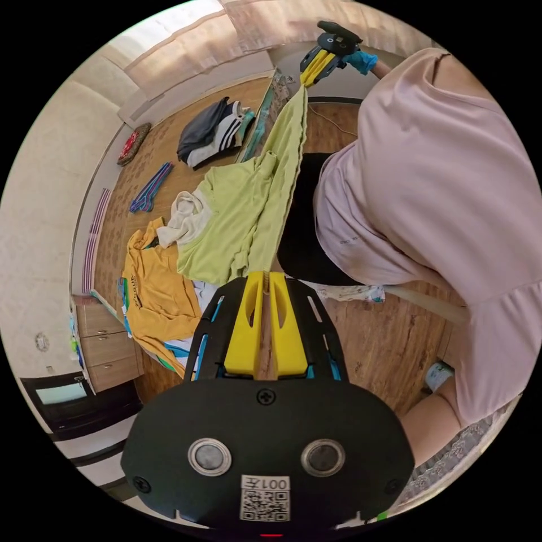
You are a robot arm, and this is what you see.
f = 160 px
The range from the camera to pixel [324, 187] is 36.8 cm.
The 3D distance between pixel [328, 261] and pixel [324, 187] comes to 20.2 cm.
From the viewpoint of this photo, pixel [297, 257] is 46.7 cm away.
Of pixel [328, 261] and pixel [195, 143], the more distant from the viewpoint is pixel [195, 143].
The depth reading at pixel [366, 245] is 30.1 cm.
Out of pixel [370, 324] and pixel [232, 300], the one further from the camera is pixel [370, 324].
